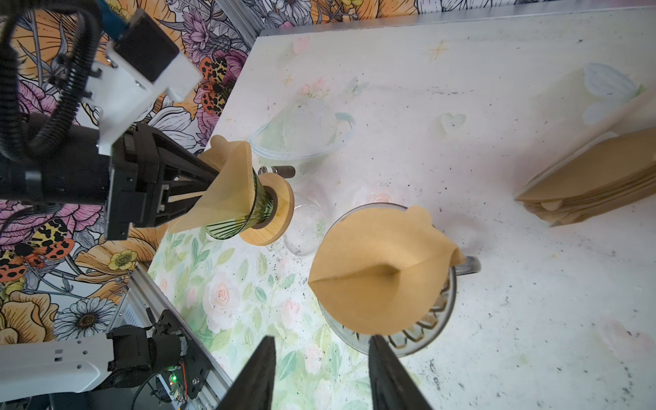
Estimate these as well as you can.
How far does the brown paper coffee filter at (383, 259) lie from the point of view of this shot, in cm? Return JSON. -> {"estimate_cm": 22.3}
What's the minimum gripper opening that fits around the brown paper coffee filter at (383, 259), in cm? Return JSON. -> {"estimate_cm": 9.8}
